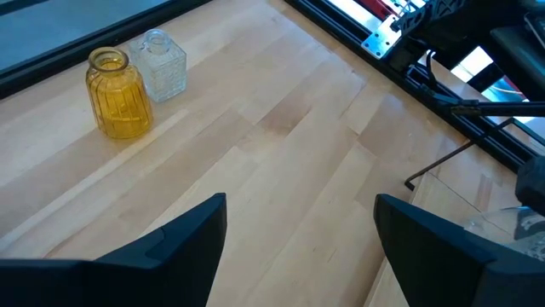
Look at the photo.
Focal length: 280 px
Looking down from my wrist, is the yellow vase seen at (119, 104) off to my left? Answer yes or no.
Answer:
Yes.
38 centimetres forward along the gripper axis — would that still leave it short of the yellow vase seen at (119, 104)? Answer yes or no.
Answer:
No.
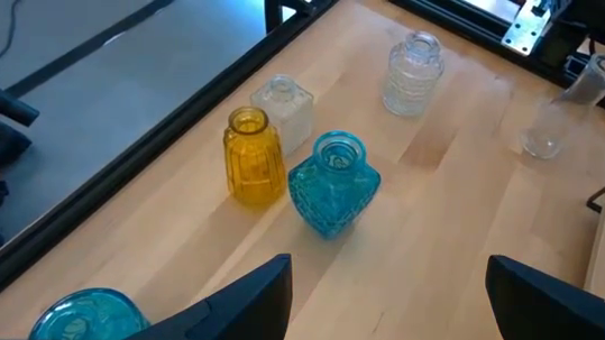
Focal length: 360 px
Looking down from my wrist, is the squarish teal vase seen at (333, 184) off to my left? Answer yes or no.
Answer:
Yes.
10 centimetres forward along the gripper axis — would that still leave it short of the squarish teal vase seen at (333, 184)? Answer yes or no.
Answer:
Yes.
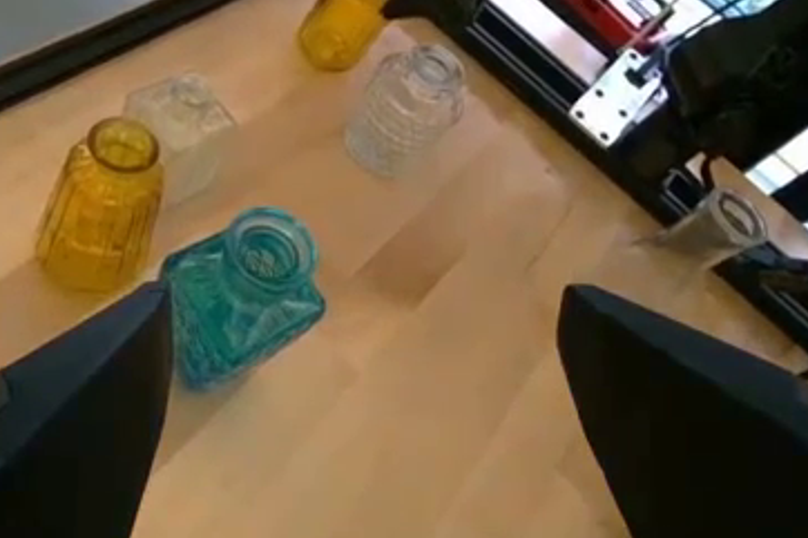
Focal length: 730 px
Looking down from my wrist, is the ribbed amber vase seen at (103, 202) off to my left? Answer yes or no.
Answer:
Yes.
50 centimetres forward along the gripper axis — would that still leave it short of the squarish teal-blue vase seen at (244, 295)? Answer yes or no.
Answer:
No.
